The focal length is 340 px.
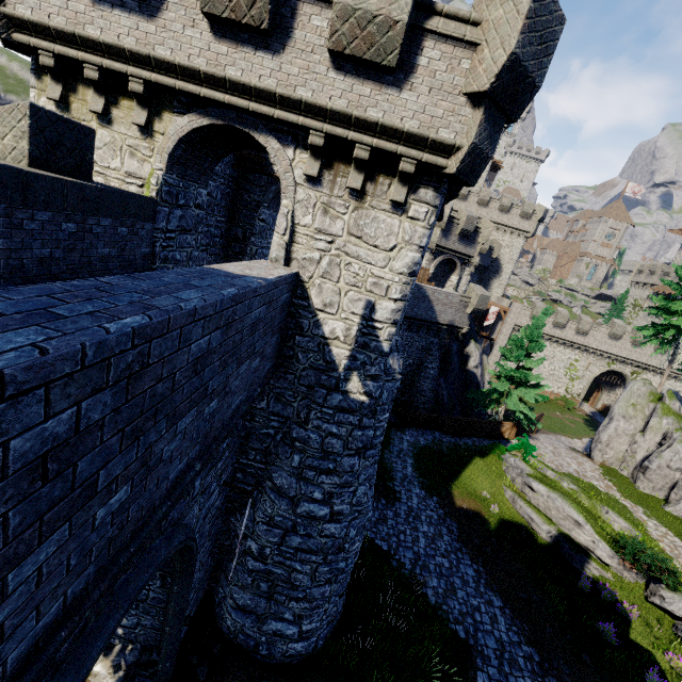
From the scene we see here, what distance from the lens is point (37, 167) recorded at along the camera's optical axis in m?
5.75

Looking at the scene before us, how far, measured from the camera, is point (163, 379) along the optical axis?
323 centimetres

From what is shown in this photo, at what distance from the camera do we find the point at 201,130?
7789 mm

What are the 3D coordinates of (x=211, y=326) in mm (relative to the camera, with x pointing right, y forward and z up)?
(-1511, 3980, 168)

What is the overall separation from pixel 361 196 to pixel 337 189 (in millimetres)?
581

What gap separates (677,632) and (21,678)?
69.8 ft

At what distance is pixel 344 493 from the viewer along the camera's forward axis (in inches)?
370

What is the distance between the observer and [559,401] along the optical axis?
4534cm

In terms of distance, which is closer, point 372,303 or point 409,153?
point 409,153

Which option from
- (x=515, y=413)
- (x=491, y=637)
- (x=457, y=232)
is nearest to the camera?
(x=491, y=637)

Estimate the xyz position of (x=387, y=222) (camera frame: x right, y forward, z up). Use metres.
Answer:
(1.06, 7.81, 2.72)

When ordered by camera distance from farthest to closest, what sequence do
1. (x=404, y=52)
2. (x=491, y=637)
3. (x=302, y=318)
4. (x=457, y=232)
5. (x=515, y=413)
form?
(x=457, y=232) → (x=515, y=413) → (x=491, y=637) → (x=302, y=318) → (x=404, y=52)

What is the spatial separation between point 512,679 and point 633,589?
8335 mm

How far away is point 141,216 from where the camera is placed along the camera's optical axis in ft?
25.0

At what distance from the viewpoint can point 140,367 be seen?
110 inches

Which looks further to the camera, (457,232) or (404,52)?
(457,232)

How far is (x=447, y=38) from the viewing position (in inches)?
253

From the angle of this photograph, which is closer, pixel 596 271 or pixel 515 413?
pixel 515 413

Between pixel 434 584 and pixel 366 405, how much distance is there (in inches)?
399

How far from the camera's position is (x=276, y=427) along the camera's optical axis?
9484 mm

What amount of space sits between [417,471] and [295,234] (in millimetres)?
17783

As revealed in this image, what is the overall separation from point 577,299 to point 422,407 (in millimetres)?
66345

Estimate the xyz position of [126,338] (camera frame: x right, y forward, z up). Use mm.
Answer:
(-1574, 2500, 20)
